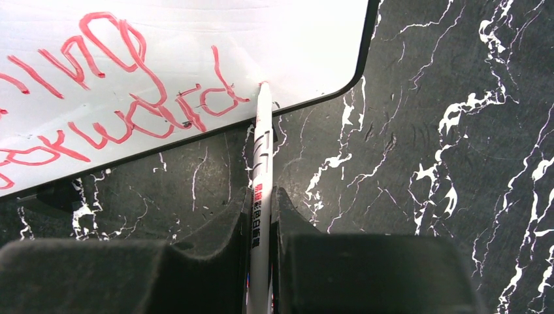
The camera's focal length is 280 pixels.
1. Which has the larger depth value, point 89,78 or point 274,162? Reply in plain English.
Point 274,162 is further away.
2. Along the viewing direction, how far away is point 29,55 (mm)? Roughly is fine. Reply in plain English.
Roughly 113 millimeters from the viewpoint.
3. Give me the range from the camera to point 208,157. [mm] Roughly is fine. Reply in plain English.
It's roughly 223 millimeters from the lens.
4. distance from camera to point 388,171 (mm)? Roughly is fine. Reply in plain English.
I'd say 241 millimeters.
5. what is distance between point 535,64 and point 29,55
[mm] Roughly is fine. Reply in plain English.
Approximately 342 millimeters.
6. What's the depth of point 371,89 in this frame (mm)? Roughly is fine. Reply in plain English.
Point 371,89 sits about 226 millimeters away.
